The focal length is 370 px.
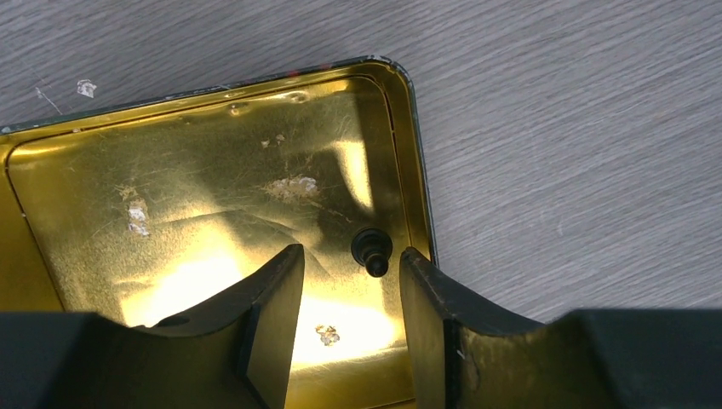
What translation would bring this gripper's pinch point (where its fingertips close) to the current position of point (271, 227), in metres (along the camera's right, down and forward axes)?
(-0.038, -0.010, 0.026)

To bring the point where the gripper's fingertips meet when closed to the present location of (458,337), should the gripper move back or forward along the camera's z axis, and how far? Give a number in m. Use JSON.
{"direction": "back", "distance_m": 0.087}

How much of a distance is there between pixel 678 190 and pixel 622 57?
0.08 meters

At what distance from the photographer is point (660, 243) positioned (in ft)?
0.64

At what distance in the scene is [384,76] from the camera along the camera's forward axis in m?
0.14

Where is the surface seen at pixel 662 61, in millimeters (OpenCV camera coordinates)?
(146, -70, 173)

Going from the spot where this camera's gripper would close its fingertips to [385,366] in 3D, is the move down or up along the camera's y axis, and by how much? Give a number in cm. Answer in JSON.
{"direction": "down", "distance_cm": 6.6}

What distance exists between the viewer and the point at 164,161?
0.17 metres

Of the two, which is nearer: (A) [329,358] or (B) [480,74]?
(B) [480,74]

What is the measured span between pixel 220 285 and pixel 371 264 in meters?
0.08

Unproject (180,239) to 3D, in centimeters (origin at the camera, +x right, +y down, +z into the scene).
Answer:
(-8.4, 1.4, 17.4)

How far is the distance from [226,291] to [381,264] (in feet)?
0.26

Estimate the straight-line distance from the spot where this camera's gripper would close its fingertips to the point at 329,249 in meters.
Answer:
0.03

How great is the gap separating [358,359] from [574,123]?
16.0 centimetres

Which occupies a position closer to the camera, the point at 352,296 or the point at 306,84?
the point at 306,84

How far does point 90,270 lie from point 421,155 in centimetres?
16.4

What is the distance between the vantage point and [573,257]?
193mm

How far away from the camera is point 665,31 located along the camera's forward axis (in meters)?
0.17

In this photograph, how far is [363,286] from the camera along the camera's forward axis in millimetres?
185

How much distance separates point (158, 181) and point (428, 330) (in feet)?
0.46

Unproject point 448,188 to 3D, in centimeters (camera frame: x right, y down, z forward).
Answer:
(4.5, -1.0, 18.0)

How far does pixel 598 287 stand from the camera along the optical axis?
0.20 m

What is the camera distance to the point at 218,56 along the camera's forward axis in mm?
159

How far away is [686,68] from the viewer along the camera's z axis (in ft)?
0.57
